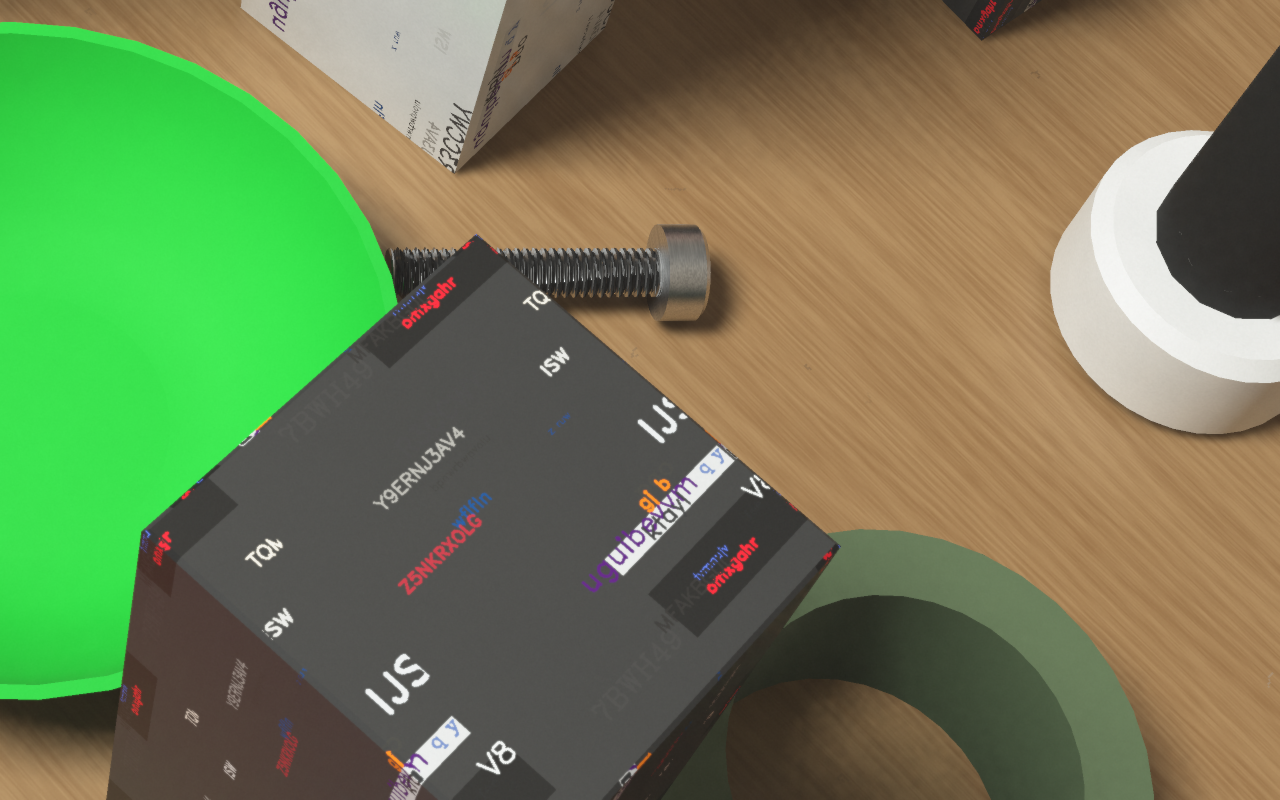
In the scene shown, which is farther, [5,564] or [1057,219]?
[1057,219]

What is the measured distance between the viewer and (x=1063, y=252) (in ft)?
2.060

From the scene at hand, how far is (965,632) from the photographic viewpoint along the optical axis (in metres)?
0.540

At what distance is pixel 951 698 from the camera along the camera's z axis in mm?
563

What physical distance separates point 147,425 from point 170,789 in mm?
163

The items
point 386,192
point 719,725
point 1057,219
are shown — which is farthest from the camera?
point 1057,219

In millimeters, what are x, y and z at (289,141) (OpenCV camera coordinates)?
(-77, -57, 558)

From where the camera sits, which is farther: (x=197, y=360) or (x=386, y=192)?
(x=386, y=192)

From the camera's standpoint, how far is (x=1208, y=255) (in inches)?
23.26

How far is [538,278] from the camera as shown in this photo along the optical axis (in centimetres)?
58.9

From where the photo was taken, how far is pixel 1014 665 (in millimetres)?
537

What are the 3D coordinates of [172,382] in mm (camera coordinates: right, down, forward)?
(-104, -4, 567)

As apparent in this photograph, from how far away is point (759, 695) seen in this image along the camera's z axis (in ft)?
1.865

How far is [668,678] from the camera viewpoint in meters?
0.350

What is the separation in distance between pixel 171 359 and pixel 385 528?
23.1 centimetres

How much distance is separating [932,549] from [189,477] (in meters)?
0.162

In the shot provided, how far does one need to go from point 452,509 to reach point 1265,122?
0.271 m
